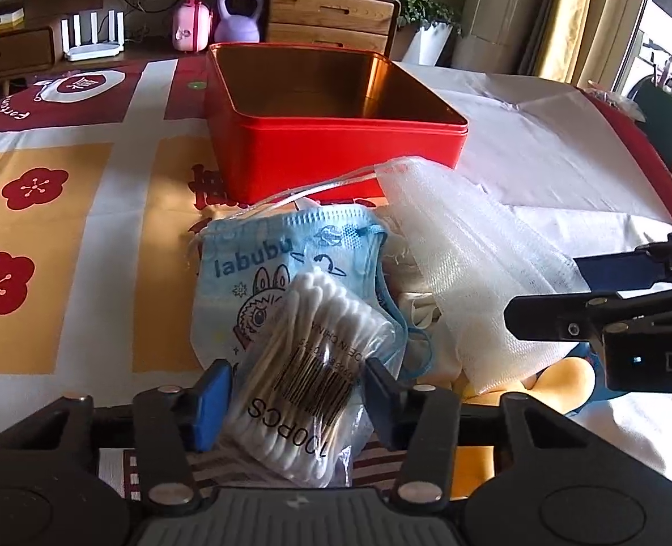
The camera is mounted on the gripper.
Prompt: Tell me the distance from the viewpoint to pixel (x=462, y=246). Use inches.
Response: 7.4 in

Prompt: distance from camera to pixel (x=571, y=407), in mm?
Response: 182 mm

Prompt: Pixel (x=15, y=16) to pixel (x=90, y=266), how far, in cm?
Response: 169.2 cm

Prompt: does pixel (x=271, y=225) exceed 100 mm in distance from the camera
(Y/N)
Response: Y

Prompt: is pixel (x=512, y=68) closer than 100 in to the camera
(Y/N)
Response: Y

